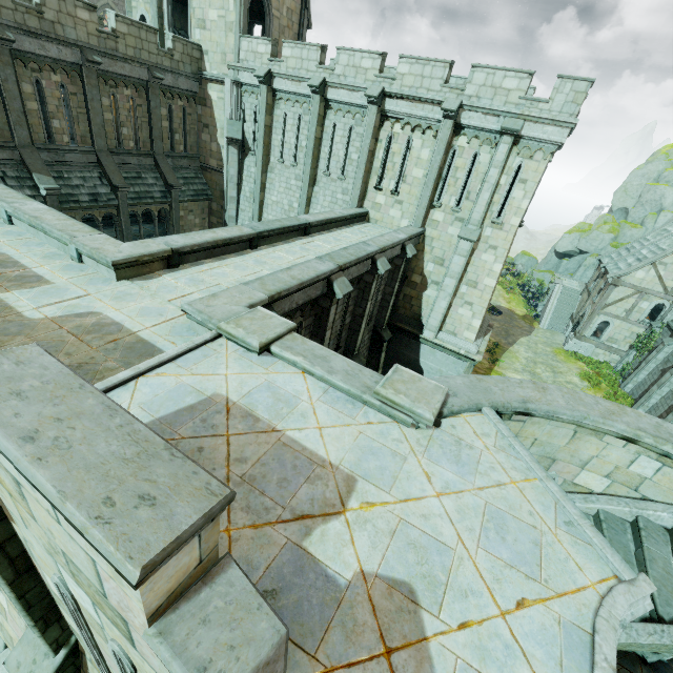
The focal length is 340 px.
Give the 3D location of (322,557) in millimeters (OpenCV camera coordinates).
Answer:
(-141, 2193, 3334)

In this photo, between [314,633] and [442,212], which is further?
[442,212]

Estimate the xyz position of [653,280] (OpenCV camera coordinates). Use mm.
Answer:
(25851, -4587, 27438)

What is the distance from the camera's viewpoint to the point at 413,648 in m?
2.87

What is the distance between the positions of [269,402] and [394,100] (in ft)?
53.3

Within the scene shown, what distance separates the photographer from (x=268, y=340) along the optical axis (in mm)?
5883

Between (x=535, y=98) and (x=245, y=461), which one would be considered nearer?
(x=245, y=461)

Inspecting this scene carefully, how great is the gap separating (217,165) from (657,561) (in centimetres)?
2566

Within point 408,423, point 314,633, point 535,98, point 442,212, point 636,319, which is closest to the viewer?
point 314,633

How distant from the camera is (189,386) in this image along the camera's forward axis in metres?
4.96

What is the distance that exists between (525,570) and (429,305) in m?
15.5

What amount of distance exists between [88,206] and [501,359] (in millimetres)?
30057

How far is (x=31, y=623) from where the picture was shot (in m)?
4.62

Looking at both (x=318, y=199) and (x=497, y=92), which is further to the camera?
(x=318, y=199)

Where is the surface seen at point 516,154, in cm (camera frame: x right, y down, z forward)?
(762, -770, 1421)

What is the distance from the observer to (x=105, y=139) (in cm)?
1709

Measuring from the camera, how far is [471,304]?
17.2 meters

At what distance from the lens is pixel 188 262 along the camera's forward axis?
938cm

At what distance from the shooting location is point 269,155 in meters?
20.0

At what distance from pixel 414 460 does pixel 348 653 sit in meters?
2.27

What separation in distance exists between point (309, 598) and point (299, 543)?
49 cm

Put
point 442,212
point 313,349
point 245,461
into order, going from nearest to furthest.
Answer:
point 245,461 → point 313,349 → point 442,212

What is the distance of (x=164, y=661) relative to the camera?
80.0 inches
